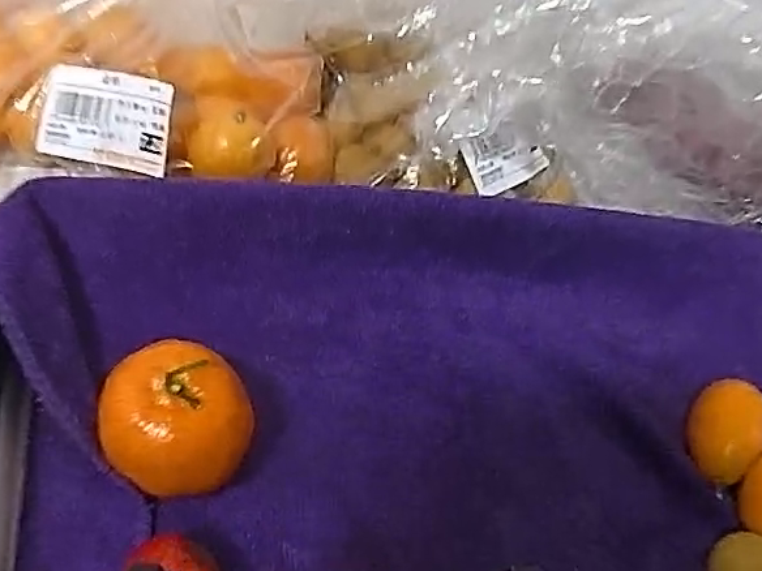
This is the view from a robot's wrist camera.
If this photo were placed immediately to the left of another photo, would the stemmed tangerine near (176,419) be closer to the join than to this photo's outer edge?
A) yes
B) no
B)
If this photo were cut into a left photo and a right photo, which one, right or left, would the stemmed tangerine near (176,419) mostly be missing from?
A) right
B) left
A)
